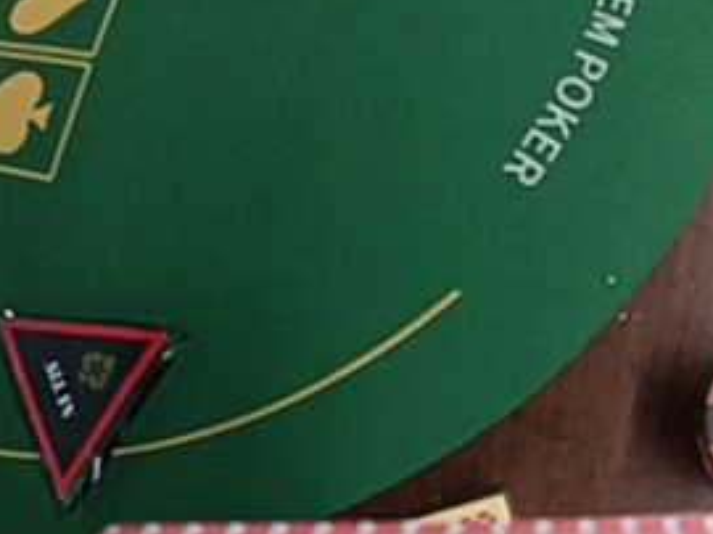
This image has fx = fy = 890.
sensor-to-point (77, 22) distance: 11.8 in
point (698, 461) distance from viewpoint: 9.4 in
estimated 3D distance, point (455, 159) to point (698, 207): 2.9 in
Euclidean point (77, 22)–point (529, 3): 6.1 in
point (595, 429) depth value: 9.7 in
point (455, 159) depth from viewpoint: 10.4 in
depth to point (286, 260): 10.6 in
